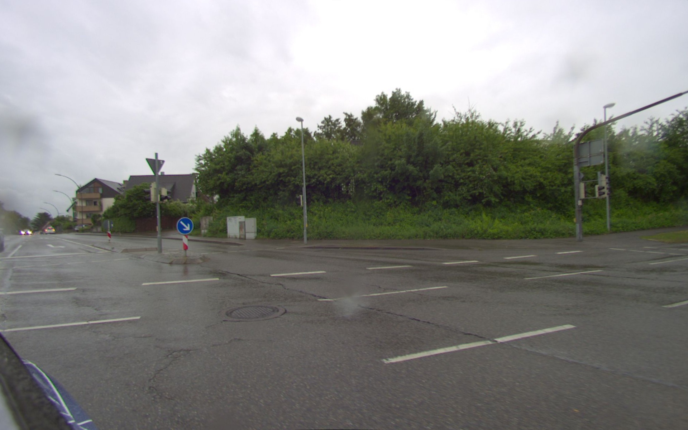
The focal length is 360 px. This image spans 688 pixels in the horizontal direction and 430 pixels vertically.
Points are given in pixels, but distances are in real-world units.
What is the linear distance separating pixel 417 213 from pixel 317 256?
488 inches

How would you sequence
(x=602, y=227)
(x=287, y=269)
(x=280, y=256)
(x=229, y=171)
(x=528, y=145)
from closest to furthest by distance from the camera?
(x=287, y=269), (x=280, y=256), (x=602, y=227), (x=528, y=145), (x=229, y=171)

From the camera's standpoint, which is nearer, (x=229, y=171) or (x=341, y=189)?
(x=341, y=189)

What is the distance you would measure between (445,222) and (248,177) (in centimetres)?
1630

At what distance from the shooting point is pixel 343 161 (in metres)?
26.2

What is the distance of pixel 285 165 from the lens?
27.5m

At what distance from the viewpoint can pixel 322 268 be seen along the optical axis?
10.9 m

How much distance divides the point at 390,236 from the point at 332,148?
948cm

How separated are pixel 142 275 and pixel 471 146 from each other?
75.3 ft

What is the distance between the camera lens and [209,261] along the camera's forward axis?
12.9m

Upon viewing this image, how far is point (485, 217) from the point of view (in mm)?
21363

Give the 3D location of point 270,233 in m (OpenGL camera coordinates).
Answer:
(-4.77, -1.36, -24.93)

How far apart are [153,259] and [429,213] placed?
17.3 metres

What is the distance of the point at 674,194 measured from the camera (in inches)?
1135

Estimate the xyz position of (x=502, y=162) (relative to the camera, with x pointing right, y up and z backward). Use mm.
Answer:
(11481, 3467, -25120)

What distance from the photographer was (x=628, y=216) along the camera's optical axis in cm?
2619

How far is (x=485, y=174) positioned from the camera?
2434 cm

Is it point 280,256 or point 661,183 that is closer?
point 280,256

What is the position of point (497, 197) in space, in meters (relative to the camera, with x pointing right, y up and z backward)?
(11.29, 1.13, -25.47)

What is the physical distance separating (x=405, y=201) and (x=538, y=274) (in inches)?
642

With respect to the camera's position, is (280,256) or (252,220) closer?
(280,256)

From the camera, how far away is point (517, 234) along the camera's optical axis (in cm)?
2075

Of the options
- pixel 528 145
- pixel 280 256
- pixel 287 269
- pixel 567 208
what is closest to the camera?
pixel 287 269
